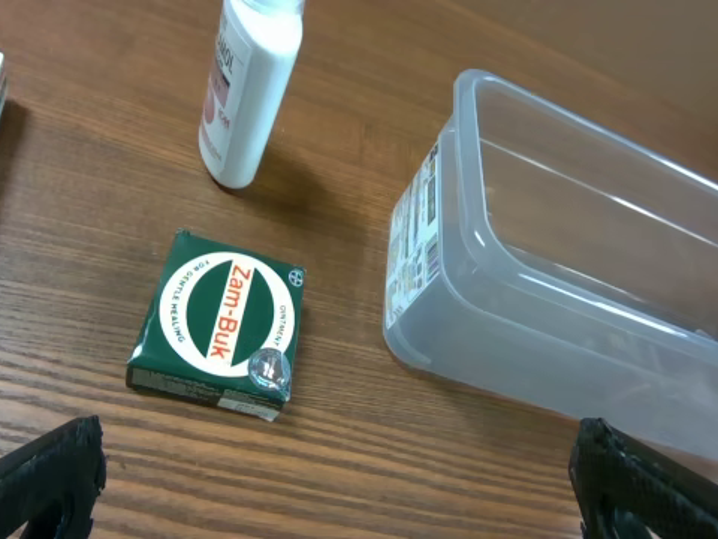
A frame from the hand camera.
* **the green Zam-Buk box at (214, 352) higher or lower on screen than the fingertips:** higher
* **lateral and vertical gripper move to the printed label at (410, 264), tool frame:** 1in to the right and 1in down
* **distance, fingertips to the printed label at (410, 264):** 6in
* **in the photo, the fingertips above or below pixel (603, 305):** below
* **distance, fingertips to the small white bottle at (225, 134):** 7in
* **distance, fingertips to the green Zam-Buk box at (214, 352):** 4in
